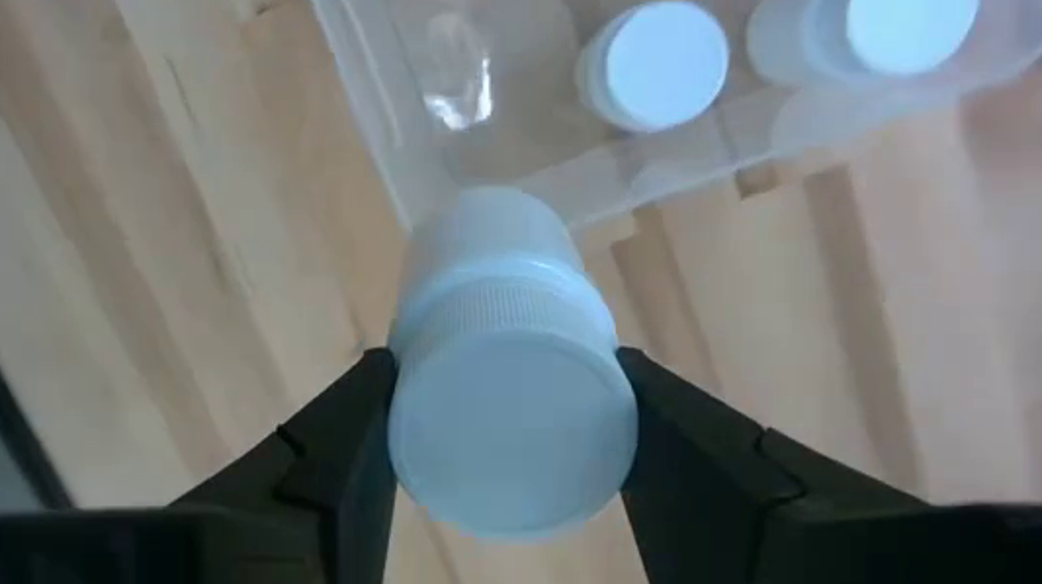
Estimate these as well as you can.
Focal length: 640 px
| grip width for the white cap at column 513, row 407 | 0.030 meters |
